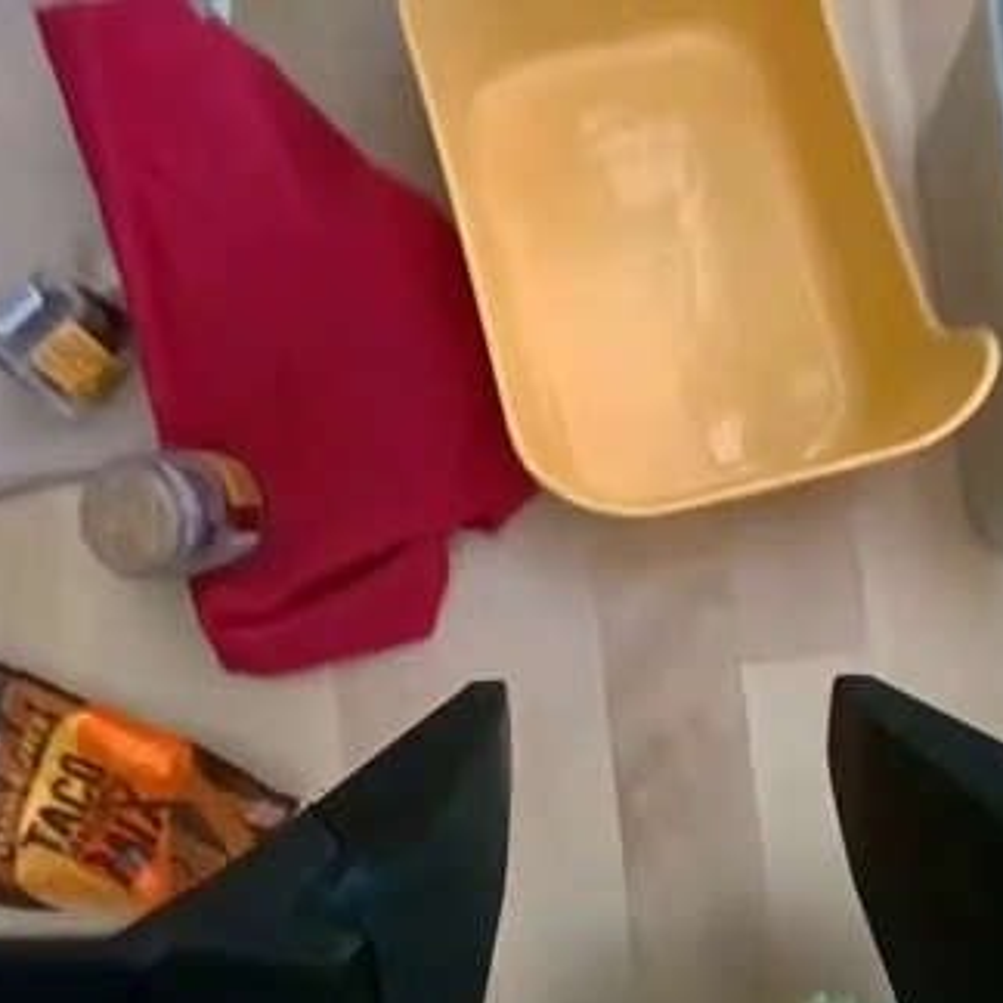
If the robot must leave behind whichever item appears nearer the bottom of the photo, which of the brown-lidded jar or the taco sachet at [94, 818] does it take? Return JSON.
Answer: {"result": "the brown-lidded jar"}
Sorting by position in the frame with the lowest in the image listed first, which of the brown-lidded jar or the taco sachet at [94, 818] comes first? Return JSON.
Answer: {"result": "the taco sachet"}
